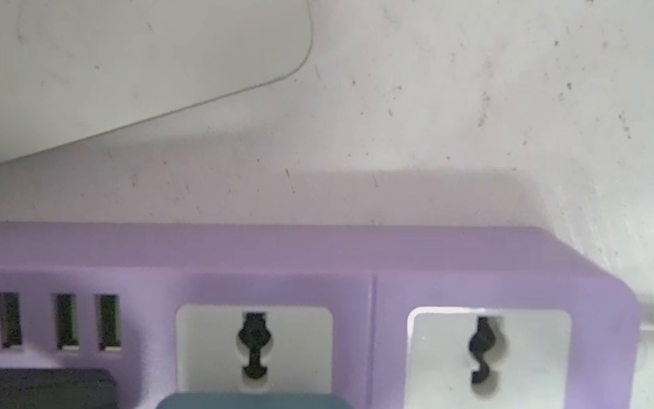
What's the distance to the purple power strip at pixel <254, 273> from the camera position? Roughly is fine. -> ~113 millimetres
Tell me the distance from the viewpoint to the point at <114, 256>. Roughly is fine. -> ~112 millimetres
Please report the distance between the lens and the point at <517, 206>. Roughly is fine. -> ~148 millimetres
